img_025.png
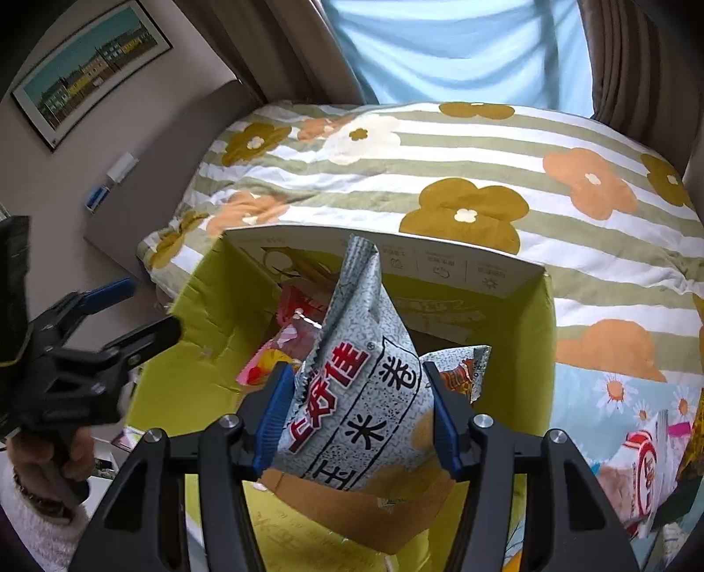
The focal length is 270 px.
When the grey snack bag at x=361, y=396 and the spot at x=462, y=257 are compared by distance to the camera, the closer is the grey snack bag at x=361, y=396.
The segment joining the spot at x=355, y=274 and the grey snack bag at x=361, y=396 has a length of 47 millimeters.
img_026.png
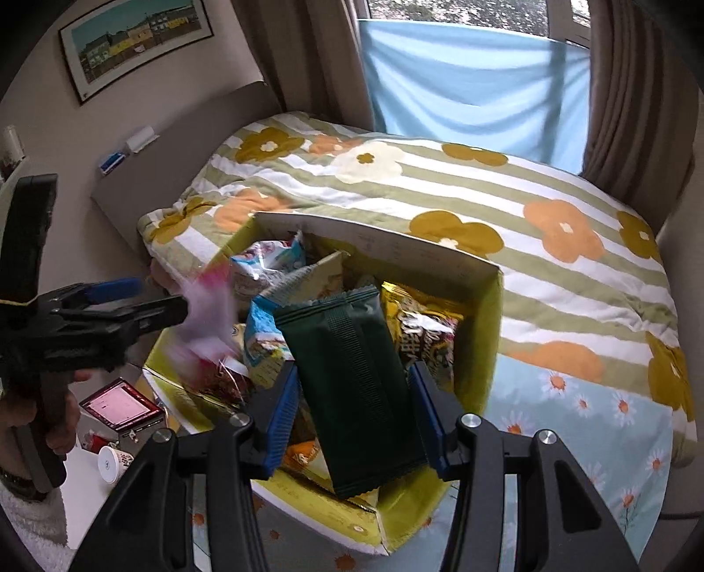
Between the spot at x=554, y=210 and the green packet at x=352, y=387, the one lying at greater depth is the spot at x=554, y=210.
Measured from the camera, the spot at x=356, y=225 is 272 millimeters away.
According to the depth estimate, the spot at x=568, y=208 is 624 millimeters from the camera.
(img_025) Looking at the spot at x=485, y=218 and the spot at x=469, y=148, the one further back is the spot at x=469, y=148.
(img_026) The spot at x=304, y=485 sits 197 millimeters from the camera.
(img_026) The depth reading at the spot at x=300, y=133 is 1074 millimeters.
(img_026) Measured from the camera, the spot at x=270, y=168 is 932 millimeters away.
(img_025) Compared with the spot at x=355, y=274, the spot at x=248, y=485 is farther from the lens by 114 millimeters.
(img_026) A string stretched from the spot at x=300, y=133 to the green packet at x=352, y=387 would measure 1287 millimeters.
